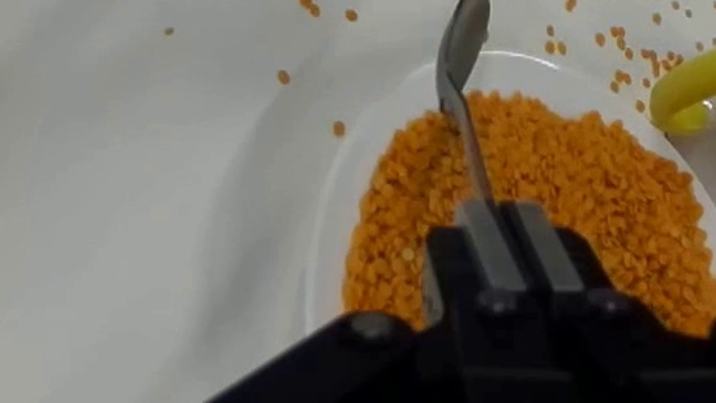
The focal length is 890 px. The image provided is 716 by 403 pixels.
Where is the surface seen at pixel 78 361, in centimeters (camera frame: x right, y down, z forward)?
(-6.5, 3.7, 20.9)

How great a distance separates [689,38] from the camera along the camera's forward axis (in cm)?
38.8

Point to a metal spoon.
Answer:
(466,39)

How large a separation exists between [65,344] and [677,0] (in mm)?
302

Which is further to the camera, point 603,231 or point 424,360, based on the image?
point 603,231

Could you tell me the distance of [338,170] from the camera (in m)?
0.26

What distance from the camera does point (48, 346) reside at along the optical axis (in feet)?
0.68

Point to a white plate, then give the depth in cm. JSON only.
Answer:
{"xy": [328, 238], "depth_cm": 25.6}

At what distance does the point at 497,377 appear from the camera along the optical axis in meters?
0.10

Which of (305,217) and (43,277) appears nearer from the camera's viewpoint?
(43,277)

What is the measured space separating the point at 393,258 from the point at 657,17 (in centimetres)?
19.7

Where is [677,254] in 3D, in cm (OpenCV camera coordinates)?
(10.9, 1.8, 31.1)

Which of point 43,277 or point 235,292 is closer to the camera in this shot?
point 43,277

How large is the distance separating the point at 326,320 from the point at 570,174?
9.8 centimetres

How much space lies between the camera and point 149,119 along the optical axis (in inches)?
9.29

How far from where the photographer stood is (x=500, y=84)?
0.984ft

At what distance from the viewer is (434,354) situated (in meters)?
0.12

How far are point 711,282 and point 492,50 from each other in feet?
0.37

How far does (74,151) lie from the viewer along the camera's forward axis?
0.22 m
